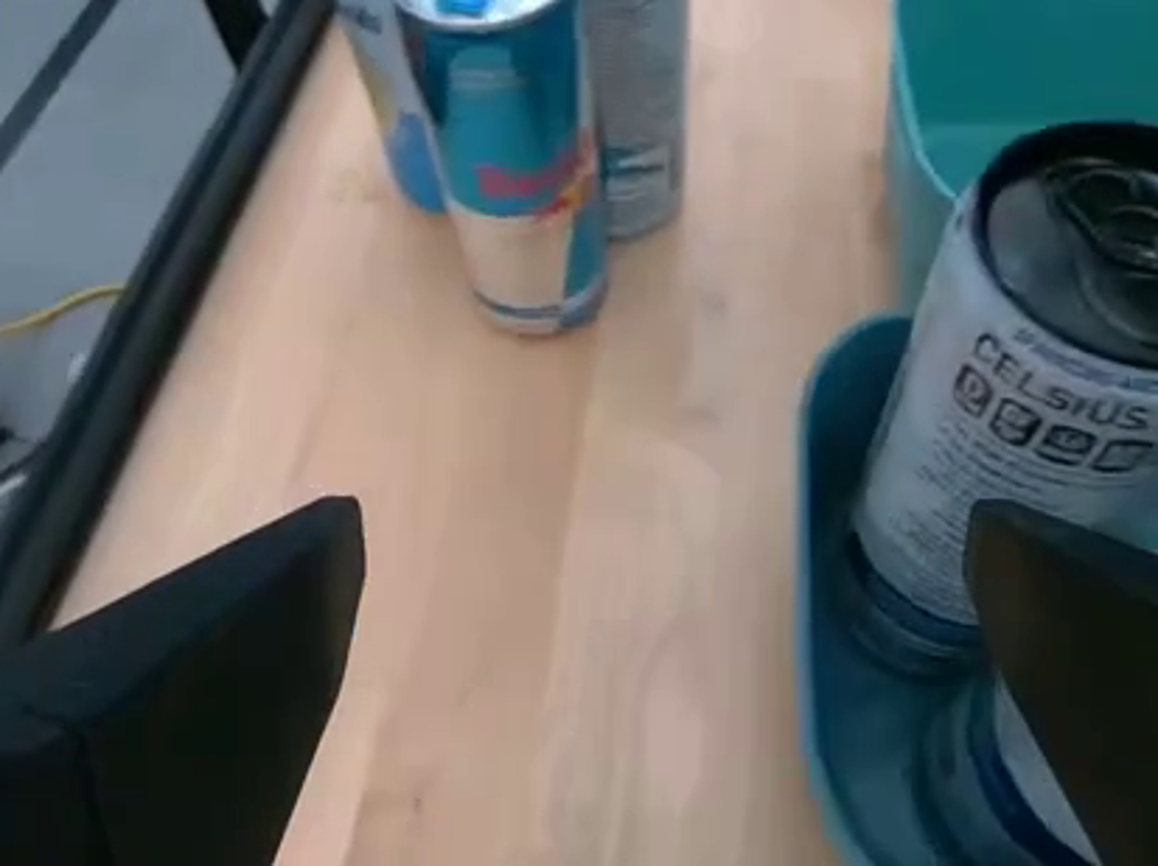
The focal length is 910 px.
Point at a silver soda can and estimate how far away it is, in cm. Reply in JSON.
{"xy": [1122, 292], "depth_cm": 14.1}
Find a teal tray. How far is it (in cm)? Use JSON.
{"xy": [867, 710], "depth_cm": 25.3}
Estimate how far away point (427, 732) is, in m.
0.261
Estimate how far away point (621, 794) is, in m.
0.249
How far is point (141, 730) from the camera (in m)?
0.063
